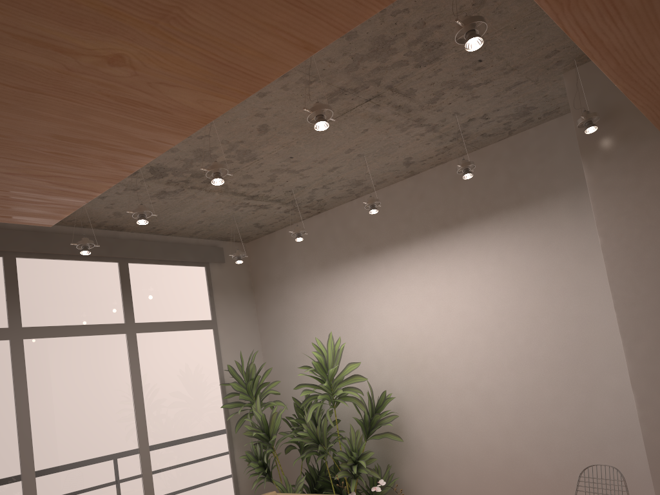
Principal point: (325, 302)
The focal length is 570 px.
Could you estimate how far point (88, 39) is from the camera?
4.52 ft

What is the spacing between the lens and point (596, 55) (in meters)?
2.21

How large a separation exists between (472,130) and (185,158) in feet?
7.13

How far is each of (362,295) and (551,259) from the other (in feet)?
6.10

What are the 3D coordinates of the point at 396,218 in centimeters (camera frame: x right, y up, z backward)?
(67, 79, -535)

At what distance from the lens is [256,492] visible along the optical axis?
6138 millimetres

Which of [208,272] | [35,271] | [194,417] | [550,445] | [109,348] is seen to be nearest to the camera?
[550,445]

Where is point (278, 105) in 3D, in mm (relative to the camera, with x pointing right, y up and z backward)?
(-288, 1212, -3493)

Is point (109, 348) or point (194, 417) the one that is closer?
point (109, 348)

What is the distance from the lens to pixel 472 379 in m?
4.86

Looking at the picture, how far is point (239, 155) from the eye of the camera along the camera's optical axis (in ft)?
13.6

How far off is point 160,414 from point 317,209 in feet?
8.37

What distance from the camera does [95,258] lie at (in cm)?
526

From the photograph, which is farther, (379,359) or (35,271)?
(379,359)

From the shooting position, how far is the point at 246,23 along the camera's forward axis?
4.63ft

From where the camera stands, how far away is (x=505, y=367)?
4666 millimetres

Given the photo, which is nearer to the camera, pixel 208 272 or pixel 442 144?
pixel 442 144

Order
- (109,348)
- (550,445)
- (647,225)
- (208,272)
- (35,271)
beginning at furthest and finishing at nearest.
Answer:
(208,272) → (109,348) → (35,271) → (550,445) → (647,225)

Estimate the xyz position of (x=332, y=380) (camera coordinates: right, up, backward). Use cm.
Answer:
(6, -69, -501)

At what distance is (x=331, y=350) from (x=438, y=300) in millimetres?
1057

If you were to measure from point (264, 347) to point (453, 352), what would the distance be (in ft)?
7.92

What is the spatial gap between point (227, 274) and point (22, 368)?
7.96 ft

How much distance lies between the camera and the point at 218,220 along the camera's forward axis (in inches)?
224
